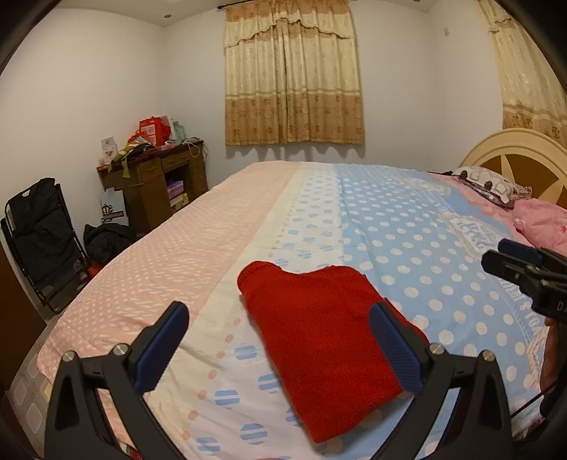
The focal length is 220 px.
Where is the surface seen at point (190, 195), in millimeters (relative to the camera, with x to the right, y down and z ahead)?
(-978, -515, 2254)

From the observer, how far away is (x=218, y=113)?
213.4 cm

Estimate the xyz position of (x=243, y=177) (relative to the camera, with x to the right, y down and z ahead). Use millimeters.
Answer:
(-179, -336, 1099)

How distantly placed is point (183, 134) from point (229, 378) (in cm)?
277.1

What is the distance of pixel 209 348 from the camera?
262 millimetres

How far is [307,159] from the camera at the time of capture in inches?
89.19

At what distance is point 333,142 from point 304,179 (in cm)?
138.7

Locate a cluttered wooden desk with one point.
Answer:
(156,177)

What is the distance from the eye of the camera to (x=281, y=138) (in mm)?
2128

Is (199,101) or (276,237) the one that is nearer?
(276,237)

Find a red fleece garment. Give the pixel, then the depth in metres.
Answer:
(326,333), 0.222 metres

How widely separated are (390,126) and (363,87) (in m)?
0.508

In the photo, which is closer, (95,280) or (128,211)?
(95,280)

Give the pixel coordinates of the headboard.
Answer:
[514, 152]

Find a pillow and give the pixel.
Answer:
(493, 184)

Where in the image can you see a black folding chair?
(39, 234)

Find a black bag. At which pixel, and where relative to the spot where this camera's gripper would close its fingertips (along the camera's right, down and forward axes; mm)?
[106, 237], offset (-1373, -62, 1215)

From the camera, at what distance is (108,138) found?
1301mm

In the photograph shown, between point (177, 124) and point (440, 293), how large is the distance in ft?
9.207

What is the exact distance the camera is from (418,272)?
0.381 m

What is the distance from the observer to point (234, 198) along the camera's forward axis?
78.4 centimetres

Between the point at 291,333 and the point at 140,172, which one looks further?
the point at 140,172

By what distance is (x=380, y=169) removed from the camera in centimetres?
127.9
